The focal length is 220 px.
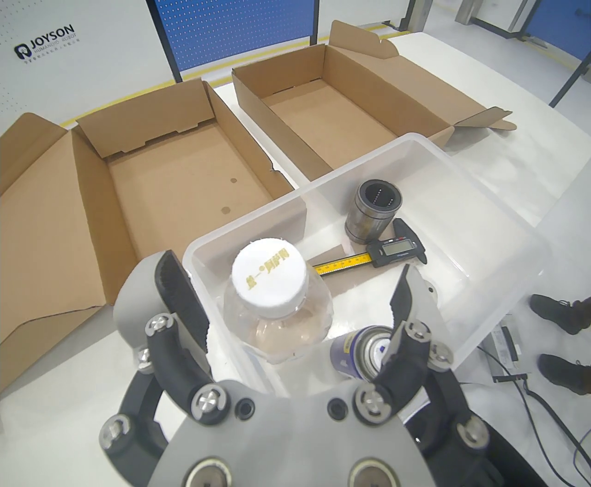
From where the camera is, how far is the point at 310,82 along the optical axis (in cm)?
47.4

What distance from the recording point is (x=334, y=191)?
0.794 ft

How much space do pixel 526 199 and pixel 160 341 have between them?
1.746 feet

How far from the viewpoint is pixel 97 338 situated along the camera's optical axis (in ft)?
0.787

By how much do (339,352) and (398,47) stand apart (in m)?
0.810

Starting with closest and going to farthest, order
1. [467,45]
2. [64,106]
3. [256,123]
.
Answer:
[256,123] → [64,106] → [467,45]

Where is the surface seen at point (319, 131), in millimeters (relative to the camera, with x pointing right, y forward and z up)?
(52, 399, 223)

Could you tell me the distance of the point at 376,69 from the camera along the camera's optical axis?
0.405 metres

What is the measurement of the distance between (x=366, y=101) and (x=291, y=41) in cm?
251.8

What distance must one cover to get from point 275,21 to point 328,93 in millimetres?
2326

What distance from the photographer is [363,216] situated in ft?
0.868

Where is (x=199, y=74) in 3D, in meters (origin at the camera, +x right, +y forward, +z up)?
(-0.842, 1.934, 1.633)

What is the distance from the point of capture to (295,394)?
221 millimetres

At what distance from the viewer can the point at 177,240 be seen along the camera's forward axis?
0.294m

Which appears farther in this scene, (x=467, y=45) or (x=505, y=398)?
(x=467, y=45)

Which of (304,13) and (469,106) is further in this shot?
(304,13)

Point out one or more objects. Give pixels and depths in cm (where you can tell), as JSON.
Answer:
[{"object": "clear bin", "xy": [508, 203]}, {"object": "capped bottle", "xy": [277, 318]}, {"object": "caliper", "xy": [374, 258], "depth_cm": 27.4}, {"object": "spray can", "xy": [362, 350], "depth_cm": 15.6}, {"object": "bearing", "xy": [373, 210], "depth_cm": 24.6}]

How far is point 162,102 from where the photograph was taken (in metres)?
0.344
